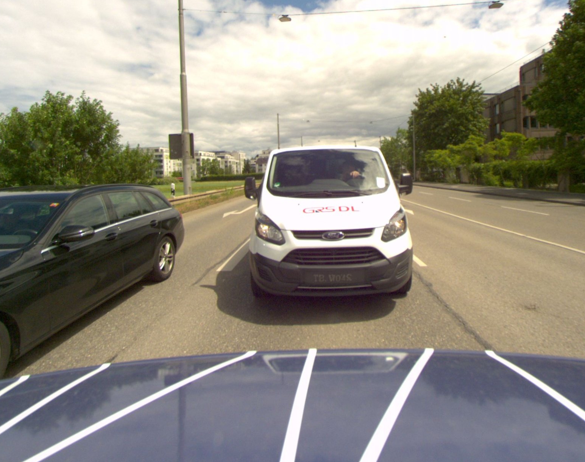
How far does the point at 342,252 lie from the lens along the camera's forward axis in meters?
3.48

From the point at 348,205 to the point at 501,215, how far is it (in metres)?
10.8

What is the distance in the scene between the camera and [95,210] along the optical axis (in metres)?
4.20

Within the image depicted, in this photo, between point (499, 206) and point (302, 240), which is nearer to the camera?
point (302, 240)

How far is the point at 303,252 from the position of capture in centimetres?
358

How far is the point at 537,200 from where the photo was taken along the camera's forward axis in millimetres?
16856

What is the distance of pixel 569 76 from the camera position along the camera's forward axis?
55.0ft

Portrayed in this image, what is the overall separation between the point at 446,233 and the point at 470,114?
42.7 meters

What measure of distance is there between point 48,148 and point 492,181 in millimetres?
31274

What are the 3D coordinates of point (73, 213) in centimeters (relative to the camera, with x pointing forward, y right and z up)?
(388, -233, 21)

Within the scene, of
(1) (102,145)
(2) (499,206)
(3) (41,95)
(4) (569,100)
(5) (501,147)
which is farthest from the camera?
(5) (501,147)

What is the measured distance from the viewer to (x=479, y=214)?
499 inches

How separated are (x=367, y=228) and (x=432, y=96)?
49149mm

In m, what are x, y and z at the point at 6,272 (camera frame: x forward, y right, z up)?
(3.03, -2.29, -0.31)

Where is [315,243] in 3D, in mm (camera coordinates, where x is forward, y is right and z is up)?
(3501, 253, -110)

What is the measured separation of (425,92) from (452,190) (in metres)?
24.0

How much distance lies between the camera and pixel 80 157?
29.8 feet

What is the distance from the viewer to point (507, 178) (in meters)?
30.0

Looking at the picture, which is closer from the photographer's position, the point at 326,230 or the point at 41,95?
the point at 326,230

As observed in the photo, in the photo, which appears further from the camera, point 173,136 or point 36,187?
point 173,136

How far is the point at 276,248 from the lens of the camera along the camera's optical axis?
12.6ft

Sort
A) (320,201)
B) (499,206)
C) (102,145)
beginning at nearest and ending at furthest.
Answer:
1. (320,201)
2. (102,145)
3. (499,206)

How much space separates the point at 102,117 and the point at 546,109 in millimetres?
22712
